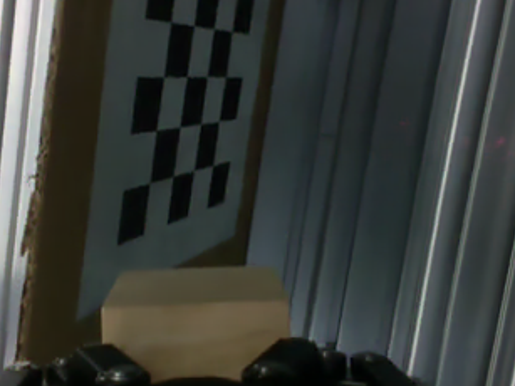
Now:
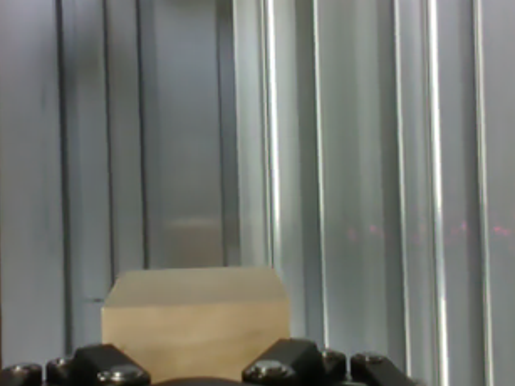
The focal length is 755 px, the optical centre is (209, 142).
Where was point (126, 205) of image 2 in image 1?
[360, 77]
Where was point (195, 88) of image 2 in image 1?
[423, 6]
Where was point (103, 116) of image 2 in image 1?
[357, 15]
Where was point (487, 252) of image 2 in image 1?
out of view
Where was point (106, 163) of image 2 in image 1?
[353, 47]
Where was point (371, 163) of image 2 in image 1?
out of view
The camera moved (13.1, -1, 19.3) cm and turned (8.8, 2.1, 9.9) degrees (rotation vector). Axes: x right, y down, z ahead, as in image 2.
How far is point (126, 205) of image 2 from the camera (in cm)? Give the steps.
In image 1: (360, 77)
Lens distortion: small
Without the rotation = (360, 77) rotated by (-8.8, -2.1, -9.9) degrees = (328, 170)
Shift in x = 328 - 126 = 202 px
Pixels from centre = 328 - 209 = 119 px
Depth = (focal length * move right - pixels from centre * move ahead) / shift = (755 * 13.1 - 119 * 19.3) / 202 = (9890.5 - 2296.7) / 202 = 7593.8 / 202 = 37.6 cm
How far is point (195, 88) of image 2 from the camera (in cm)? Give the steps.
In image 1: (423, 6)
Lens distortion: small
Without the rotation = (423, 6) rotated by (-8.8, -2.1, -9.9) degrees = (374, 92)
Shift in x = 374 - 195 = 179 px
Pixels from centre = 374 - 209 = 165 px
Depth = (focal length * move right - pixels from centre * move ahead) / shift = (755 * 13.1 - 165 * 19.3) / 179 = (9890.5 - 3184.5) / 179 = 6706 / 179 = 37.5 cm
